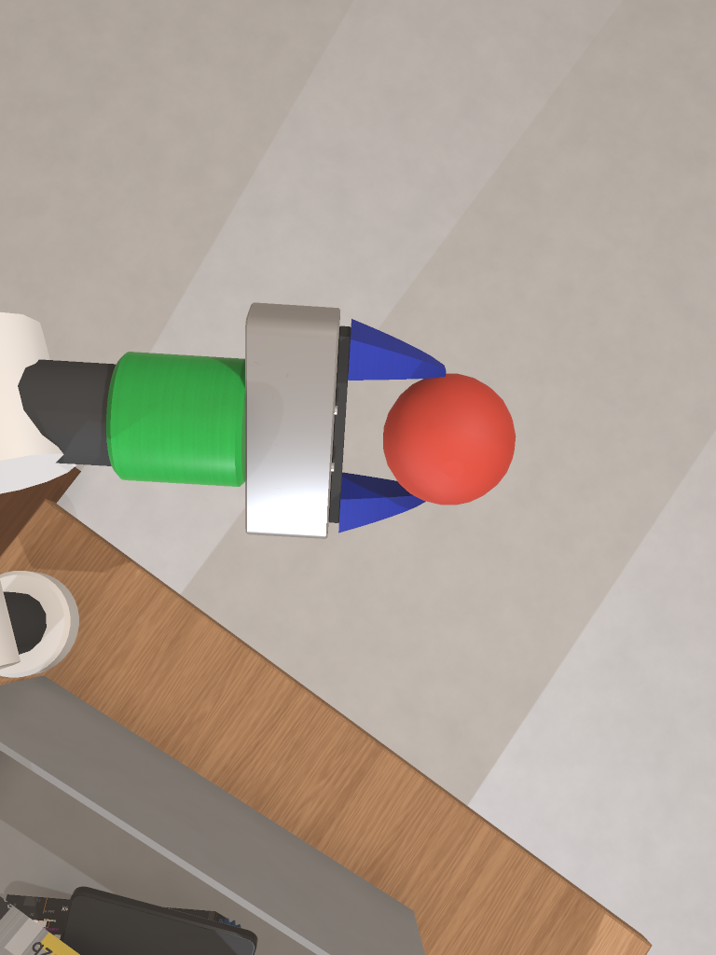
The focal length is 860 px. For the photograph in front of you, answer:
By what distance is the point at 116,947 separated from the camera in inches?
25.56

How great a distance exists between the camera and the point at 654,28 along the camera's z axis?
1701 mm

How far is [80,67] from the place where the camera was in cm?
165.7

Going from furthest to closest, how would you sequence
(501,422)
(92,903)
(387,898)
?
(387,898) → (92,903) → (501,422)

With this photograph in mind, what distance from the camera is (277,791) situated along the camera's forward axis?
2.591 feet

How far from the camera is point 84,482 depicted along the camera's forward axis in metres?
1.536

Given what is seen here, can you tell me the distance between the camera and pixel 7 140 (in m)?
1.631

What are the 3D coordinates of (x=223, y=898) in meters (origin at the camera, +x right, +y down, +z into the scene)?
(-0.121, 0.377, 0.772)

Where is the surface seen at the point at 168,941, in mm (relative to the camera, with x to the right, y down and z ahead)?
(-142, 346, 644)

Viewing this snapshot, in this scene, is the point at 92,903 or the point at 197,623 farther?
the point at 197,623

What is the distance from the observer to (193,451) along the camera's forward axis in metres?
0.438

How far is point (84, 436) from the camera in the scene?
442 mm

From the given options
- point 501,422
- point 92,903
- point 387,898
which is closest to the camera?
point 501,422

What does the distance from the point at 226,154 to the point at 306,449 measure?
4.403 ft

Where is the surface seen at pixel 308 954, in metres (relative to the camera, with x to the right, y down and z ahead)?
(-0.044, 0.424, 0.767)

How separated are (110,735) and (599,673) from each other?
1.002m

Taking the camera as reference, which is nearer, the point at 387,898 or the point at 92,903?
the point at 92,903

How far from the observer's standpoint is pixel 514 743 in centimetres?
148.7

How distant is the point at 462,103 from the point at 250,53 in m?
0.423

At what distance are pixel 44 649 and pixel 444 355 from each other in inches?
39.47

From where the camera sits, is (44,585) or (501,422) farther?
(44,585)

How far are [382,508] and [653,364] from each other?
125.5 cm

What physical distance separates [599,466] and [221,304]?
75.4cm
